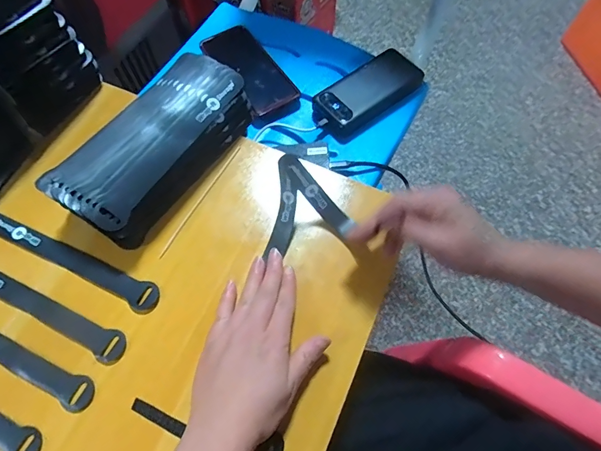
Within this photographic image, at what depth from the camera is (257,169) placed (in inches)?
16.27

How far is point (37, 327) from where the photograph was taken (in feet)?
1.14

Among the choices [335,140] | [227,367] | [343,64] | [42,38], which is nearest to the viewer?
[227,367]

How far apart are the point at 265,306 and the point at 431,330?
63.2 centimetres

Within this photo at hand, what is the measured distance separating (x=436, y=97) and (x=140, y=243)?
1083 mm

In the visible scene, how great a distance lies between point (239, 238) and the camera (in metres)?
0.38

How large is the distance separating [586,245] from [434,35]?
872mm

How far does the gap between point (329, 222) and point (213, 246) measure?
11.8 centimetres

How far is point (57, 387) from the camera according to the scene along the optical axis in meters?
0.32

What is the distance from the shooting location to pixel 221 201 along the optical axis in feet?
1.32

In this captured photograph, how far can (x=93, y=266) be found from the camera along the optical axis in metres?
0.37

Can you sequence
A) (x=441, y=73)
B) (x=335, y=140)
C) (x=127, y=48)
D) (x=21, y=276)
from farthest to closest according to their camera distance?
(x=441, y=73)
(x=127, y=48)
(x=335, y=140)
(x=21, y=276)

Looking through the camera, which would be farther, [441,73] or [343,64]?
[441,73]

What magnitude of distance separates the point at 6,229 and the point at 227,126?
0.25 m

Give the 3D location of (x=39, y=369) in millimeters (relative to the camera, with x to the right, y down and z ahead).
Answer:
(-227, 125, 332)

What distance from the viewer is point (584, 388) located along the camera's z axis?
2.872 ft

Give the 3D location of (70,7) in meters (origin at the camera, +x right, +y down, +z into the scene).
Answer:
(-0.417, -0.395, 0.691)

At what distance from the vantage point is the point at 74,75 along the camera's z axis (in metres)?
0.45

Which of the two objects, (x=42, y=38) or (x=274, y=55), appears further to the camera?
(x=274, y=55)

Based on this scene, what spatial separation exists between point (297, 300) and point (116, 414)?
17.8 centimetres

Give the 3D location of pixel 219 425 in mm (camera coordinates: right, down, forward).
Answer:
(-55, 134, 255)

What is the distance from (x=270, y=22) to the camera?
0.67 meters

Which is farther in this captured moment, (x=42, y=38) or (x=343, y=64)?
(x=343, y=64)
